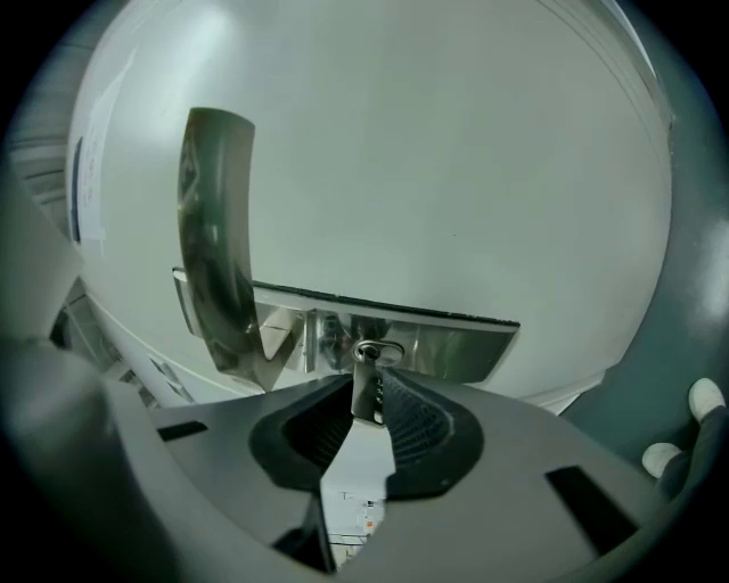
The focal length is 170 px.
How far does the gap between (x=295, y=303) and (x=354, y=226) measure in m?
0.073

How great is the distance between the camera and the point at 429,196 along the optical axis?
0.103 metres

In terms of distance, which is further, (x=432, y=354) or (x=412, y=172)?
(x=432, y=354)

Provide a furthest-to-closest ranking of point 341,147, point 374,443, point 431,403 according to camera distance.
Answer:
point 374,443 > point 341,147 > point 431,403

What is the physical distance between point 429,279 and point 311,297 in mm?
91

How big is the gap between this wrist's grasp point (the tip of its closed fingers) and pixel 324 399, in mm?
35

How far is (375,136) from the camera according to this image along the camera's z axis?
90 mm

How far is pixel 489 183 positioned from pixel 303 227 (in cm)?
13.6

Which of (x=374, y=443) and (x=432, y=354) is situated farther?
(x=374, y=443)

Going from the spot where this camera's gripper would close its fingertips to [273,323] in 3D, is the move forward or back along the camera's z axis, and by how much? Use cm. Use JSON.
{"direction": "forward", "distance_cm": 3.2}

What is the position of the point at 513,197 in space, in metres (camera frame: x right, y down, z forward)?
(0.111, -0.068, 0.098)

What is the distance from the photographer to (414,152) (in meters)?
0.093

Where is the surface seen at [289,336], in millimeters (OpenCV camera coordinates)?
(-65, 42, 138)

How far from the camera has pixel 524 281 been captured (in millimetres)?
121

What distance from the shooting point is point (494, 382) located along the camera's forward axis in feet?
0.540

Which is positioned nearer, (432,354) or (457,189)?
(457,189)

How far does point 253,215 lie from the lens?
4.35 inches

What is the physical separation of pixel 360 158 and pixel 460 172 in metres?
0.068

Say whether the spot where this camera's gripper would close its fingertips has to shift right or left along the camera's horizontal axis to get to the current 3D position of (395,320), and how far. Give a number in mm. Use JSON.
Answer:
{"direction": "right", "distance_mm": 30}

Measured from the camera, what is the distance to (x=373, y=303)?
132 millimetres

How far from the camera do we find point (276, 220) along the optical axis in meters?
0.112

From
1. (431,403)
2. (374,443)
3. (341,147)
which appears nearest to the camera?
(431,403)

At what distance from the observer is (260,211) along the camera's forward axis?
10.9cm

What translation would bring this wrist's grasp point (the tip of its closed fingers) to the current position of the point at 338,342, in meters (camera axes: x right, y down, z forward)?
(-0.016, -0.006, 0.036)

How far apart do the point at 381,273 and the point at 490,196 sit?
9.9 cm

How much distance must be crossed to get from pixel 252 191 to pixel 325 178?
5.7cm

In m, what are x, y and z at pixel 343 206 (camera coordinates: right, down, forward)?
(-0.015, -0.054, 0.108)
